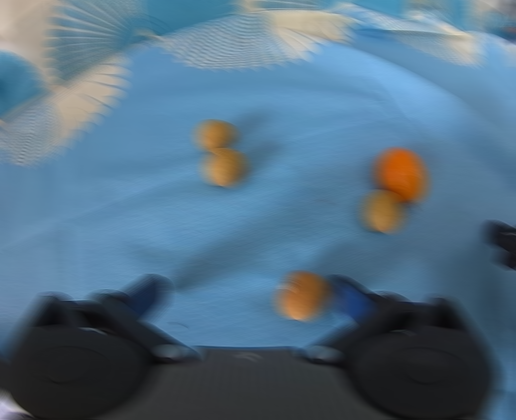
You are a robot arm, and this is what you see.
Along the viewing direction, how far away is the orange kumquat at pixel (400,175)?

The estimated depth of the orange kumquat at pixel (400,175) from the camera is 152mm.

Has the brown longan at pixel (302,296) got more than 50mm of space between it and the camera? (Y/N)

Y

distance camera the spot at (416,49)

The distance between the lens and the spot at (416,49) is 255mm.

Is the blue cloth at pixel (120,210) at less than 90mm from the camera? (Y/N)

N

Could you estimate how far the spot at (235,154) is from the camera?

Looking through the camera, the spot at (235,154) is about 169mm away.

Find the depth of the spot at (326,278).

The z-distance from the camera to the spot at (326,278) is 148mm.

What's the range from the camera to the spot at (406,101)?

Relative to the camera, the spot at (406,101) sits at a depth of 198mm.

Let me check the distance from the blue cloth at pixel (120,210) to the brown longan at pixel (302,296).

The distance from the blue cloth at pixel (120,210) to the brown longan at pixel (302,296) is 149mm.

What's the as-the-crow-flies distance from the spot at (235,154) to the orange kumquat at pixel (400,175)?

The vector from the spot at (235,154) to the orange kumquat at pixel (400,175) has a length of 113mm.

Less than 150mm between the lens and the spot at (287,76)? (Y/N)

N

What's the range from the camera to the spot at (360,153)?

The range from the camera to the spot at (360,153) is 184mm.

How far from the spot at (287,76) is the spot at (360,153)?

The estimated distance from the spot at (287,76) to the spot at (360,153) is 110mm.

